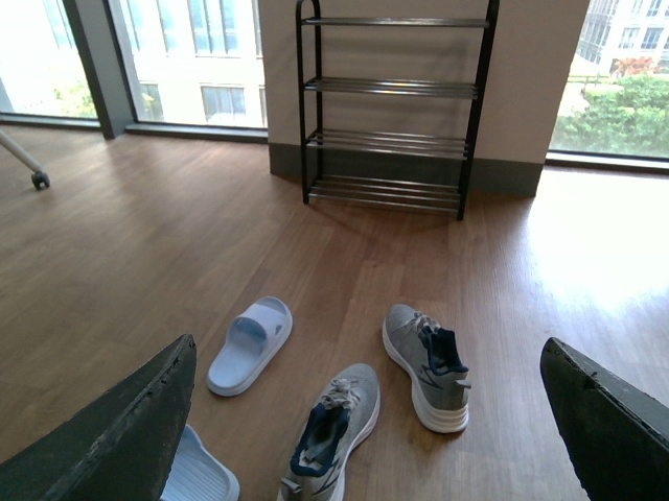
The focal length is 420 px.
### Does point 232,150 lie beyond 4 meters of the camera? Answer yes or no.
no

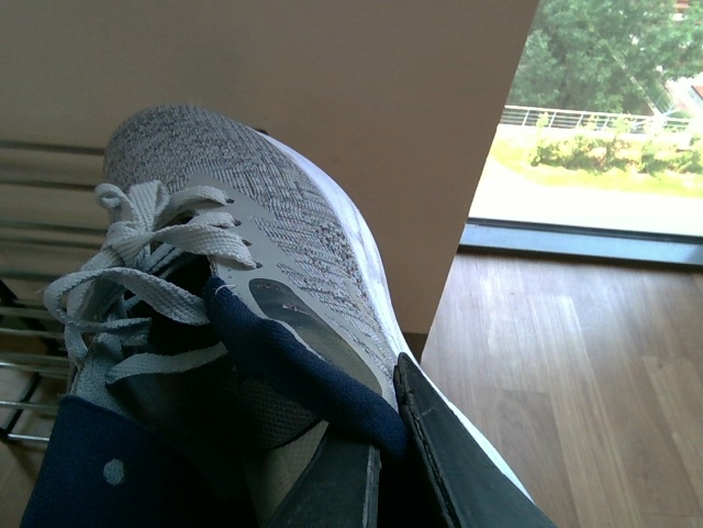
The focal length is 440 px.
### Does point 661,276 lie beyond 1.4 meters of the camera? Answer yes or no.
no

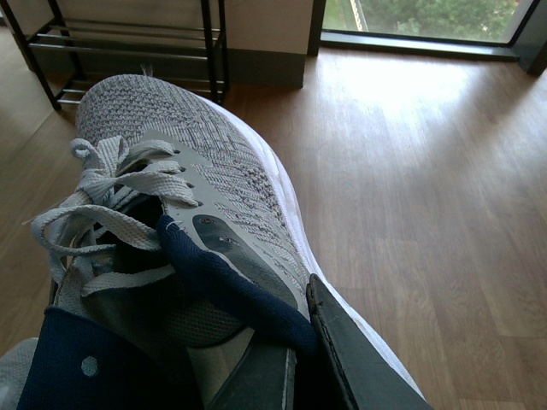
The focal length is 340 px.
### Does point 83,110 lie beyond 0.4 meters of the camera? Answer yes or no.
no

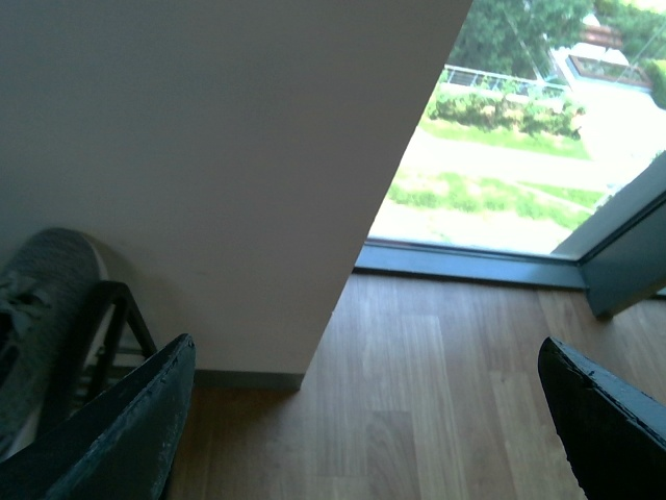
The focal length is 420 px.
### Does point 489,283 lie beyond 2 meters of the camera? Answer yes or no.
no

